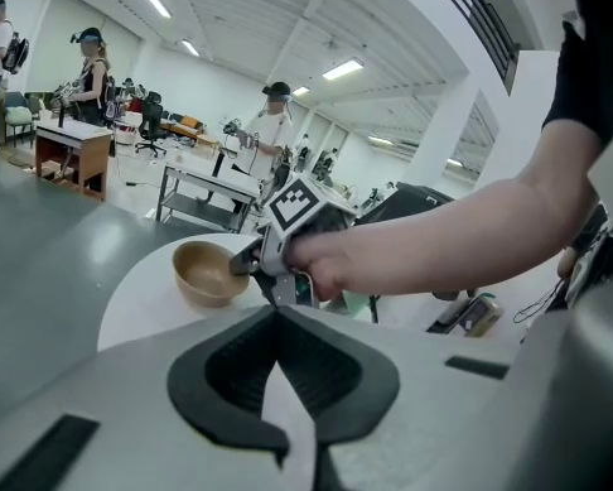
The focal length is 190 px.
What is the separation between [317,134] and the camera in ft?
15.729

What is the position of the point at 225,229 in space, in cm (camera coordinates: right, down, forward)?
(-82.8, -15.5, 182.0)

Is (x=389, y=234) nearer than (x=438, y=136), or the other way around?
(x=389, y=234)

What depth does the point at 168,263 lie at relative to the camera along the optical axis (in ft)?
0.893

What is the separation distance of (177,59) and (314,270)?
653.4 centimetres

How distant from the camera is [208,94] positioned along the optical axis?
12.615 feet

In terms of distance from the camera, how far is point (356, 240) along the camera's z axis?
0.185 meters

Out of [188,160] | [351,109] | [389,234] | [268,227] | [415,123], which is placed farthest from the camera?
[351,109]

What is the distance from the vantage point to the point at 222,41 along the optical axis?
8.087 feet

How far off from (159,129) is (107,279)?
3297 millimetres

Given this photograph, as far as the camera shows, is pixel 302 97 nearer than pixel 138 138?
No

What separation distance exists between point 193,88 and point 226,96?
1004 millimetres

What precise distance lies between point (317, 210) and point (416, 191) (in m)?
1.211

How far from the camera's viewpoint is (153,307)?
20.9cm

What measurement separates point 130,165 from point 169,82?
3702 mm

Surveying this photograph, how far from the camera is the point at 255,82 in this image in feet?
13.133

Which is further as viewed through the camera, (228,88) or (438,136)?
(228,88)

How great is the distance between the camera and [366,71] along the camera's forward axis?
8.030ft

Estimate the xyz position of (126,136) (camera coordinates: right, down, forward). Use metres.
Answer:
(-3.605, -2.108, 2.397)

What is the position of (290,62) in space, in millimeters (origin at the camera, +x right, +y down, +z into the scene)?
(-197, -4029, 3059)

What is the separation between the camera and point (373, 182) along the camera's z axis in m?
5.082

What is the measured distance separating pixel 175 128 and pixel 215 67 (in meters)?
2.100

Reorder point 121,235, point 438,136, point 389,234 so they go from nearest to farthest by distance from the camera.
point 389,234, point 121,235, point 438,136
